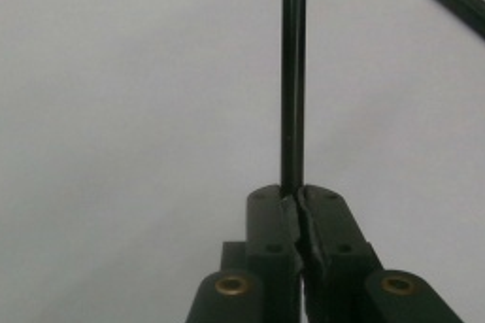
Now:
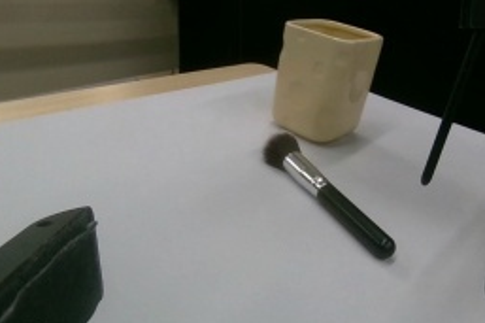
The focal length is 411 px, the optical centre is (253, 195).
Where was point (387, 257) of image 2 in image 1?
out of view
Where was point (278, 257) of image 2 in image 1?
[402, 48]
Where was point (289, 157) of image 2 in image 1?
out of view
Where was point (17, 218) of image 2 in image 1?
[136, 9]
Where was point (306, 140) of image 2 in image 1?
out of view
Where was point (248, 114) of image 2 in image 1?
out of view
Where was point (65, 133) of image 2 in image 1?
out of view
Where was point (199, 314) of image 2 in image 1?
[340, 96]
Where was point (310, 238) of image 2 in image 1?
[431, 31]
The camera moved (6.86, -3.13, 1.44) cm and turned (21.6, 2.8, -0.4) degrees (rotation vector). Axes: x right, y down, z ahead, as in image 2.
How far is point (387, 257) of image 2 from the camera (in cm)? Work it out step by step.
In image 1: out of view, so can't triangulate
Estimated depth ≈ 28.7 cm
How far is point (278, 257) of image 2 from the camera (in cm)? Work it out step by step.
In image 1: (402, 48)
Lens distortion: small
Corrected for the turn = (402, 48) rotated by (-21.6, -2.8, 0.4) degrees = (372, 211)
Parallax in x = 372 − 278 = 94 px
Pixels from centre = 372 − 253 = 119 px
Depth = (focal length × move right − pixels from centre × move ahead) / parallax = (411 × 6.86 − 119 × 1.44) / 94 = (2819.46 − 171.36) / 94 = 2648.1 / 94 = 28.2 cm
